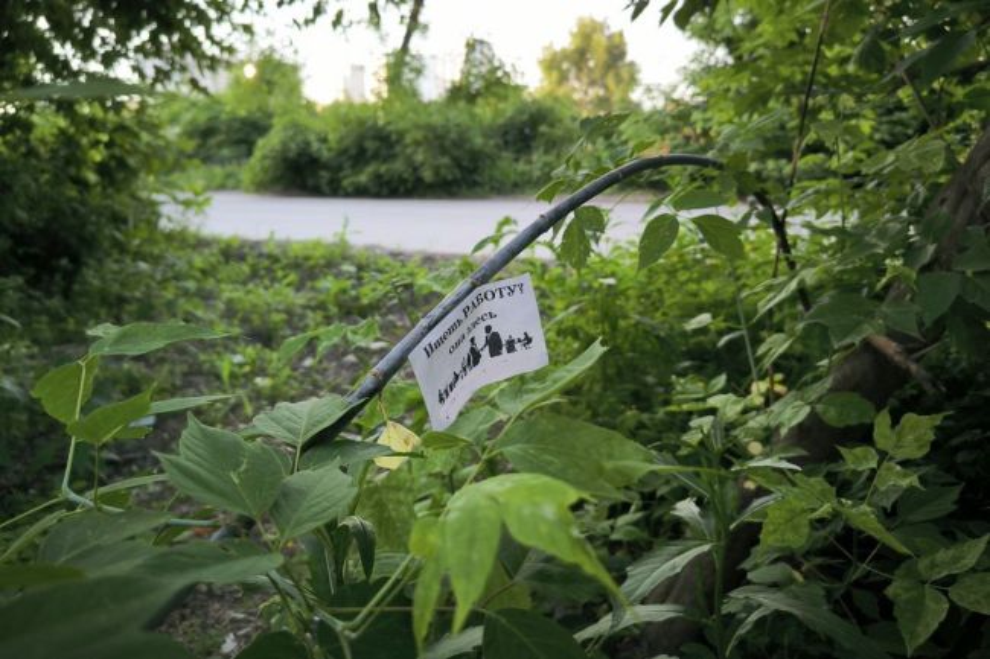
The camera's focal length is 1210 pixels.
The physical width of the large green leaf seen at (482, 534) comes out to 5 cm.
At its longest, the paper advertisement on branch seen at (479, 347) measures roughly 10 cm.
The range from the camera to the large green leaf seen at (482, 534) is 51 cm.
The depth of the paper advertisement on branch seen at (479, 347) is 80 cm.
The green leaf seen at (573, 452) lies at roughly 61 cm from the camera.
